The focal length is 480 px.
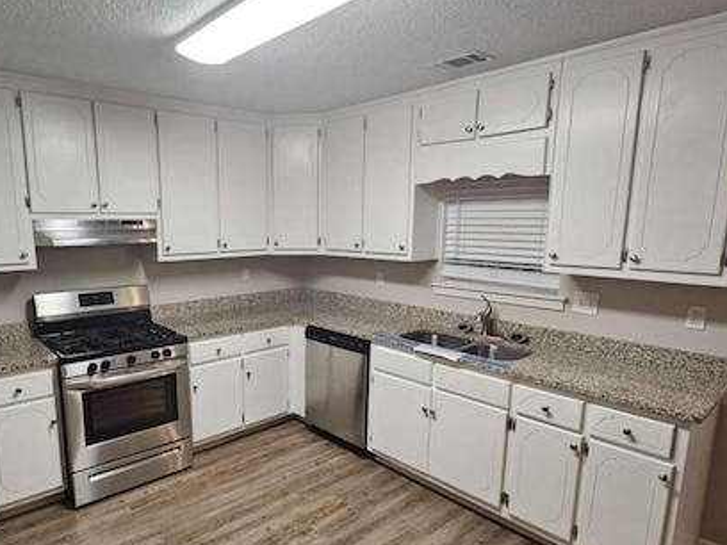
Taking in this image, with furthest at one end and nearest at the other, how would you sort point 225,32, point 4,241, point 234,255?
point 234,255, point 4,241, point 225,32

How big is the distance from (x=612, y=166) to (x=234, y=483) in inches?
109

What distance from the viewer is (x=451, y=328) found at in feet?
11.4

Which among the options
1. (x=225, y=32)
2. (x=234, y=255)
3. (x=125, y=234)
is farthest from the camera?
(x=234, y=255)

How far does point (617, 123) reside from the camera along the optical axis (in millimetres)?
2537

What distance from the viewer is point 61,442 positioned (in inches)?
98.2

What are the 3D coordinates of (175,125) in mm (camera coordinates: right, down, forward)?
(-1344, -1032, 3261)

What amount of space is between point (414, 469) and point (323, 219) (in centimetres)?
201

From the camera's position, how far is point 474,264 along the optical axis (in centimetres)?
346

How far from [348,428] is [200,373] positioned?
45.1 inches

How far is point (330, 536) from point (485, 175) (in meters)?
2.25

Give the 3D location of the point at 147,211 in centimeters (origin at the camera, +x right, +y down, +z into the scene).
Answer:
(-151, -42, 313)

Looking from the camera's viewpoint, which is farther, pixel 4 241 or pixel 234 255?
pixel 234 255

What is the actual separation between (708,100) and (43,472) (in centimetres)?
375

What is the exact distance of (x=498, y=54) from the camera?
2.65 meters

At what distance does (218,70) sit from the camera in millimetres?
2648

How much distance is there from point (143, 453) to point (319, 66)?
2558 millimetres

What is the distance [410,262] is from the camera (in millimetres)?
3667

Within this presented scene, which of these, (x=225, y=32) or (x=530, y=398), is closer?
(x=225, y=32)

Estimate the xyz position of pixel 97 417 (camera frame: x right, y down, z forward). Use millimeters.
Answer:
(-1613, 877, 2599)

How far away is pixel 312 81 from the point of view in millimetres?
2953

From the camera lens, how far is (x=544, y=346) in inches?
120

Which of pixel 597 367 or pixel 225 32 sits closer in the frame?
pixel 225 32
